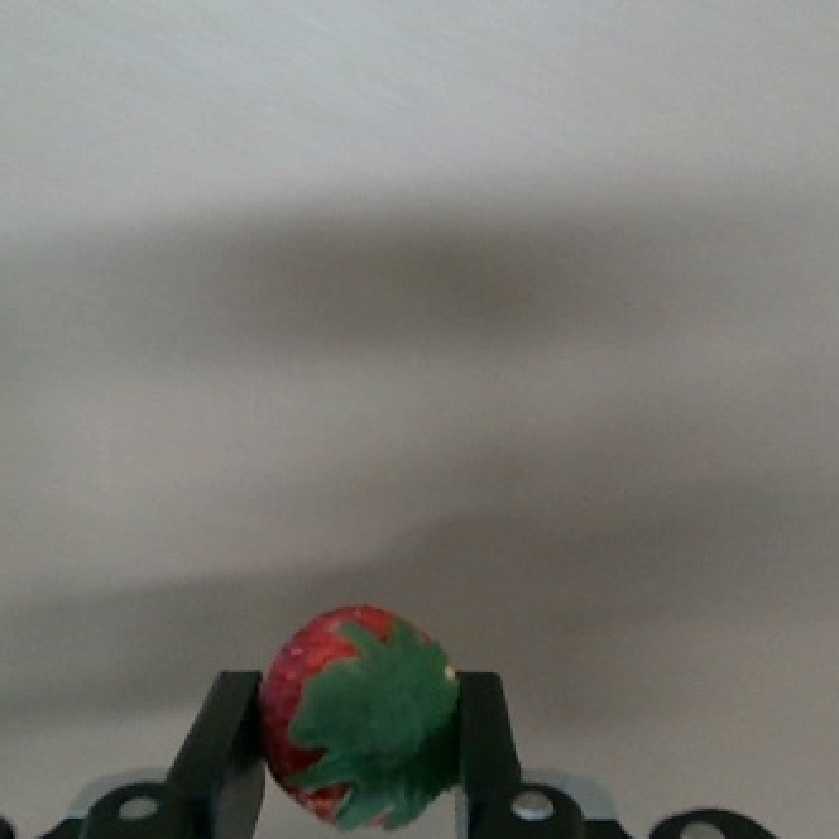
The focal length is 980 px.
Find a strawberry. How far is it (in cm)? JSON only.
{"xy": [362, 691], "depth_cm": 14.4}
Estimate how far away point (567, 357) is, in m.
0.203
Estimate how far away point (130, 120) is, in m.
0.190
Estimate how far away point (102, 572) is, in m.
0.210
